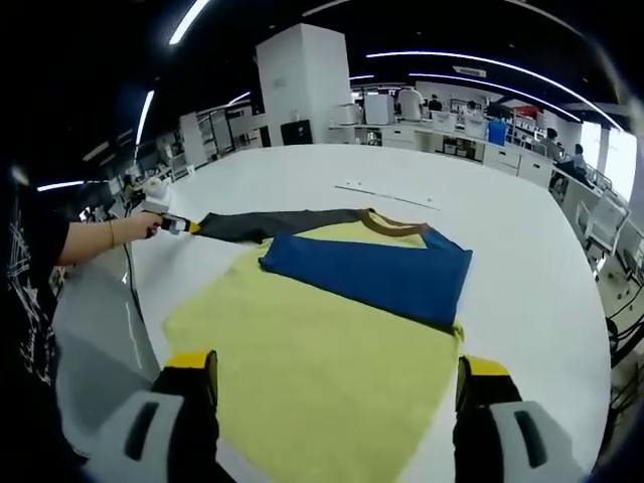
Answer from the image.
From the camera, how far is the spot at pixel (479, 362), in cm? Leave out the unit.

7.9

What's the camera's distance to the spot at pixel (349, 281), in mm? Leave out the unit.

286

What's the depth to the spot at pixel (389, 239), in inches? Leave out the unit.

13.8

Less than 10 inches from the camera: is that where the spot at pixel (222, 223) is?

nope

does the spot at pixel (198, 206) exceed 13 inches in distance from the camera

yep

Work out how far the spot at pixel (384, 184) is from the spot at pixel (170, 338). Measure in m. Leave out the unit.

0.603

